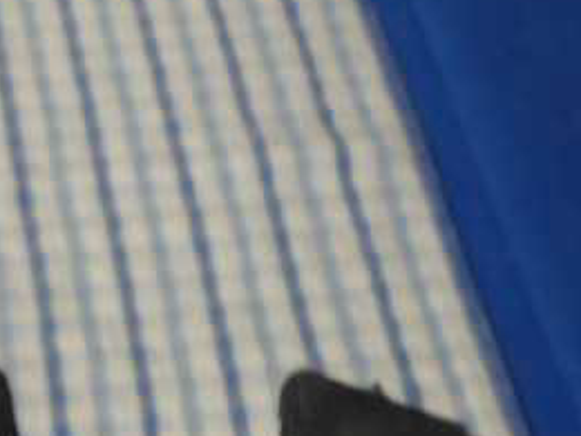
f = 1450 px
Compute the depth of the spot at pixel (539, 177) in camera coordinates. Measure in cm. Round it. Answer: Maybe 50 cm.
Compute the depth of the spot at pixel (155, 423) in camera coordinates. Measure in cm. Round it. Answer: Maybe 42 cm.
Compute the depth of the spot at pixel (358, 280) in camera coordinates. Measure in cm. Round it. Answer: Maybe 47 cm.
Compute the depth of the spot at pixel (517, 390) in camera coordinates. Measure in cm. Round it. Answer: Maybe 45 cm.
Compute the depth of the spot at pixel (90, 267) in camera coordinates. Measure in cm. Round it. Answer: Maybe 46 cm.
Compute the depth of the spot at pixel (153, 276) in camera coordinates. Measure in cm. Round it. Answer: Maybe 46 cm.
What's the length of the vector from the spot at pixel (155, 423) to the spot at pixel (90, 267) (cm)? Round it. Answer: About 6 cm, straight-line.
